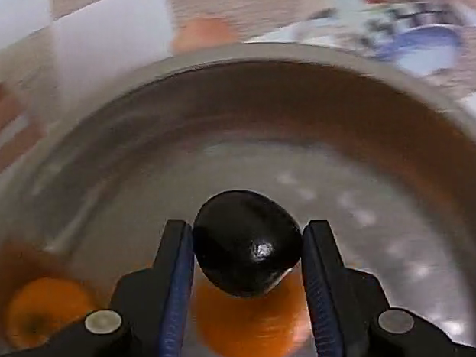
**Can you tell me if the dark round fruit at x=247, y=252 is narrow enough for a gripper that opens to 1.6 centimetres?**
no

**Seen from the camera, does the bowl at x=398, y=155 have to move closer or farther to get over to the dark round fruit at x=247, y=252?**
closer

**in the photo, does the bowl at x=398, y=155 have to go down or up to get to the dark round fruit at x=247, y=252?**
down

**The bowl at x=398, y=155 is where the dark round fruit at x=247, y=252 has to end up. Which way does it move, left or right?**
right

